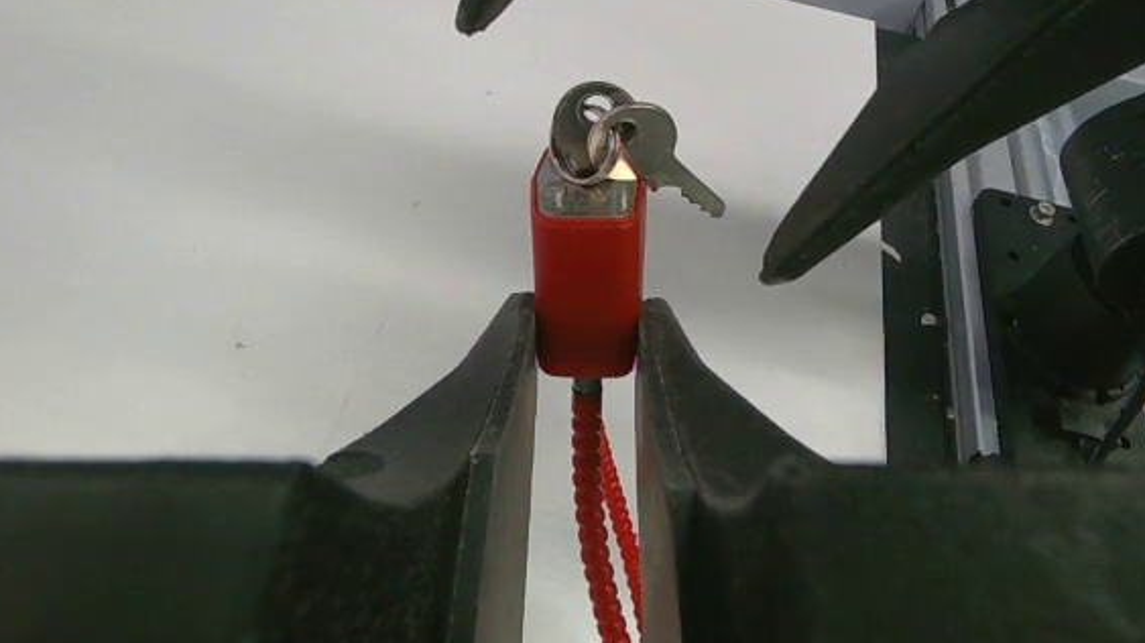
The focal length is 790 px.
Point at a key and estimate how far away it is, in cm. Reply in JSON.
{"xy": [647, 131], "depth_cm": 12.9}
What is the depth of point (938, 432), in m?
0.386
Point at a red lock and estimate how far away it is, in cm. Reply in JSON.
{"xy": [588, 228], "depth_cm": 12.1}
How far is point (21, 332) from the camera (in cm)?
33.9
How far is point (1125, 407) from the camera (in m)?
0.361
